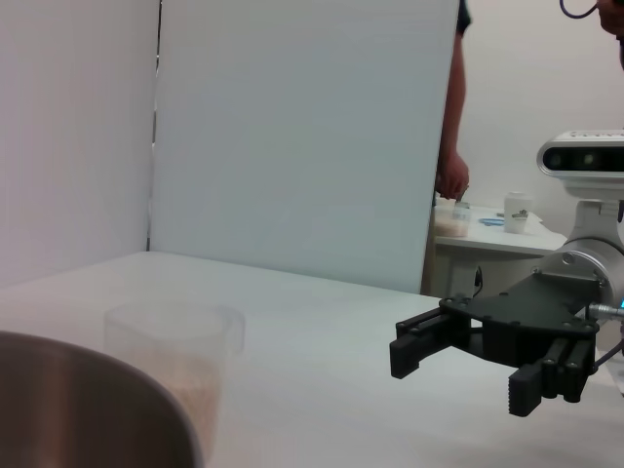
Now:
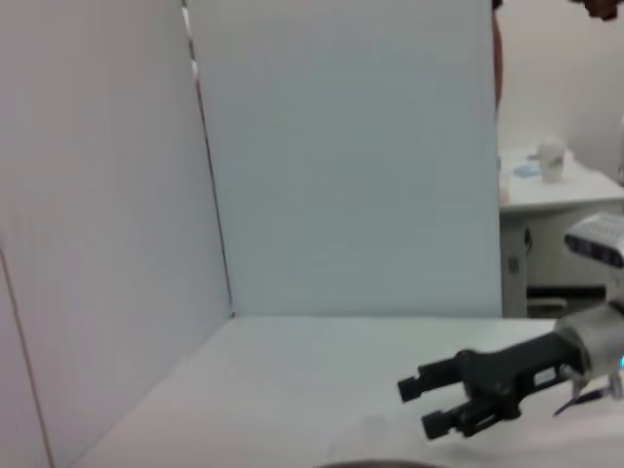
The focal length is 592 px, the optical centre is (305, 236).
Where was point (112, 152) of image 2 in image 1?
[43, 13]
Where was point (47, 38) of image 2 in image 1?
out of view
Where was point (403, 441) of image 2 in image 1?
[268, 351]
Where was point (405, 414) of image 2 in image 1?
[281, 335]
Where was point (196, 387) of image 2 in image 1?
[76, 285]
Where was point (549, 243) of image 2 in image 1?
[498, 288]
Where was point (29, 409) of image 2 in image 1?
out of view
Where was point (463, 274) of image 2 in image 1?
[387, 243]
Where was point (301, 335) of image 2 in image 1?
[208, 272]
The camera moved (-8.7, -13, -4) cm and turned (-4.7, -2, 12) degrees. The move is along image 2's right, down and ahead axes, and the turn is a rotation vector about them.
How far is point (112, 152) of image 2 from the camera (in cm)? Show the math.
Same point in image 1: (43, 13)
Lens distortion: small
Without the rotation = (43, 13) rotated by (4.7, 2, -12) degrees = (14, 19)
Shift in y = 19 − 152 = -133 px
Pixels from centre = 19 − 236 = -217 px
Depth = (focal length × move down − pixels from centre × move ahead) ÷ shift = (592 × (-13) − (-217) × (-4)) ÷ (-133) = (-7696 − 868) ÷ (-133) = -8564 ÷ (-133) = 64.4 cm
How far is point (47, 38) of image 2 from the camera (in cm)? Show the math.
Same point in image 1: out of view, so can't triangulate
Depth ≈ 56.5 cm
